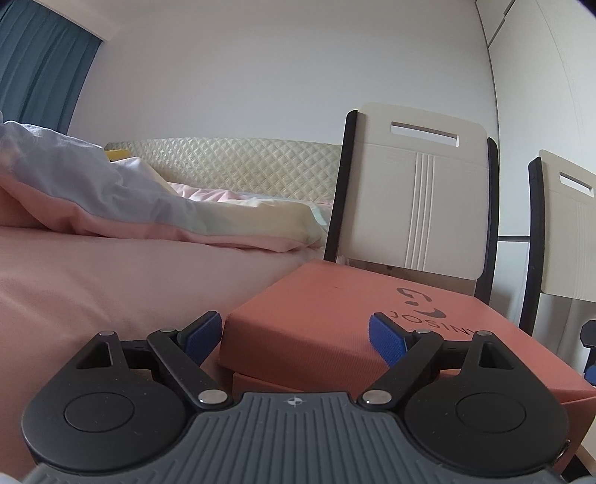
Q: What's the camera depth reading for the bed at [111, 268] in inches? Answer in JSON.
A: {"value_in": 6.2}
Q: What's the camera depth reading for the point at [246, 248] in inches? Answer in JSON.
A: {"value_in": 15.1}
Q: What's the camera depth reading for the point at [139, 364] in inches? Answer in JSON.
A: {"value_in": 3.2}
